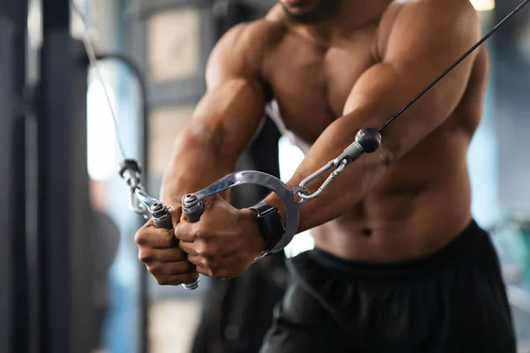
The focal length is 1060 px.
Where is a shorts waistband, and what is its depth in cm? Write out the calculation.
Pixel: (408, 266)
Opposite edges: (309, 258), (488, 238)
Span in pixels = √((488 − 309)² + (258 − 238)²) = 180 px
Real span ≈ 31.6 cm
Distance from the camera = focal length × real span ÷ span in pixels = 1060 × 31.6 ÷ 180 = 186.1 cm
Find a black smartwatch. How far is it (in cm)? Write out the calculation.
Pixel: (269, 225)
Opposite edges: (265, 203), (273, 247)
Span in pixels = √((273 − 265)² + (247 − 203)²) = 45 px
Real span ≈ 6.1 cm
Distance from the camera = focal length × real span ÷ span in pixels = 1060 × 6.1 ÷ 45 = 143.7 cm
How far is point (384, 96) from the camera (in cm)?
153.4
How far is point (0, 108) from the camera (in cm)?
224.5
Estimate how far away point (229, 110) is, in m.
1.731
